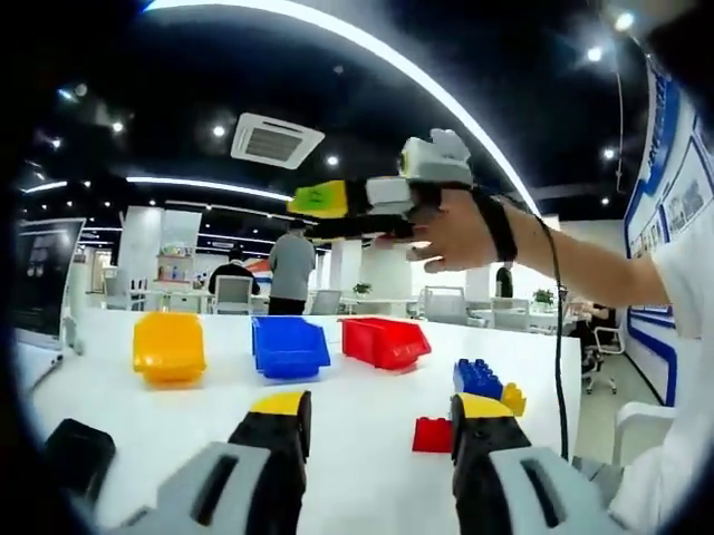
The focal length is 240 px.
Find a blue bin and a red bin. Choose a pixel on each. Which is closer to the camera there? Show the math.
Blue bin: pixel (288, 344), depth ≈ 45.2 cm
Red bin: pixel (387, 344), depth ≈ 40.8 cm
Depths: 40.8 < 45.2
Closer to the camera: red bin
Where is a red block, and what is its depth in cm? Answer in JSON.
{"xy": [432, 434], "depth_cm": 17.6}
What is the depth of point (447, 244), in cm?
24.8
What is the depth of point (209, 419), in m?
0.171
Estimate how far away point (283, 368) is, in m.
0.319
